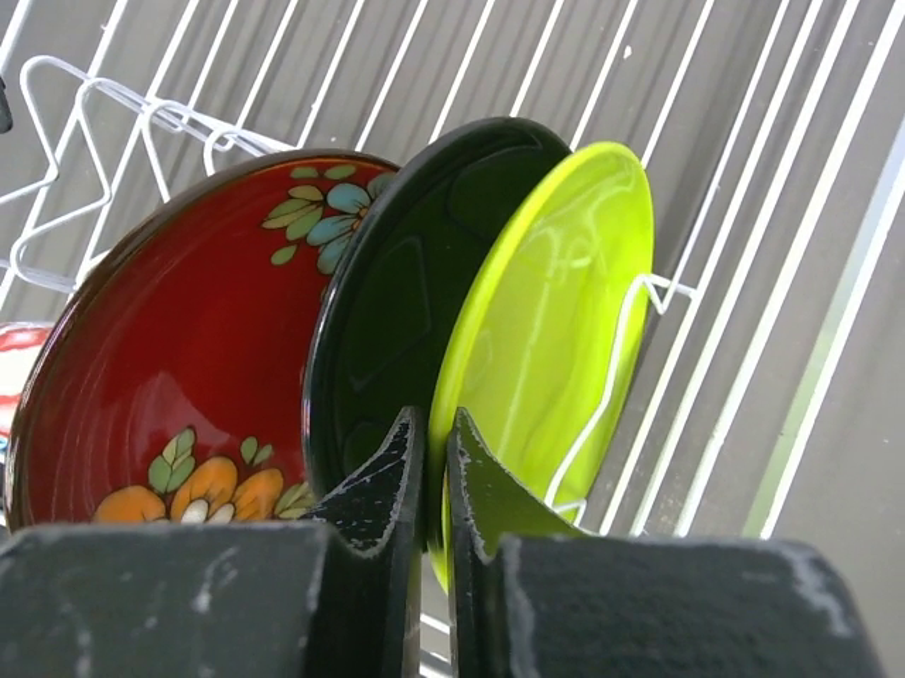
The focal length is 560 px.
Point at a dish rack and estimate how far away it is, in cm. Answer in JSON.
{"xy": [164, 133], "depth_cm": 28.7}
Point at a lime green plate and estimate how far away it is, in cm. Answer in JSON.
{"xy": [526, 360], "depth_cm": 19.4}
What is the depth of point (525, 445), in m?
0.202
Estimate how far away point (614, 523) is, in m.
0.250
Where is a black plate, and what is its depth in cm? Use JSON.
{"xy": [410, 264], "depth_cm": 15.2}
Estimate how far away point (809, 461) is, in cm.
24.3
